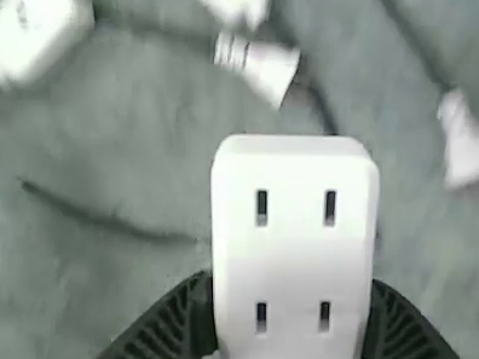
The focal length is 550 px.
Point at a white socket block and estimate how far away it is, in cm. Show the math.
Pixel: (293, 198)
Edge pixels: (213, 269), (371, 269)
Apparent size = 371 - 213 = 158 px
True size ≈ 3.2 cm
Depth = focal length * true size / apparent size = 550 * 3.2 / 158 = 11.1 cm
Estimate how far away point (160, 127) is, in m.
0.271
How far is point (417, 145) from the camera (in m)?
0.263
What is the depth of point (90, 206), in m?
0.276
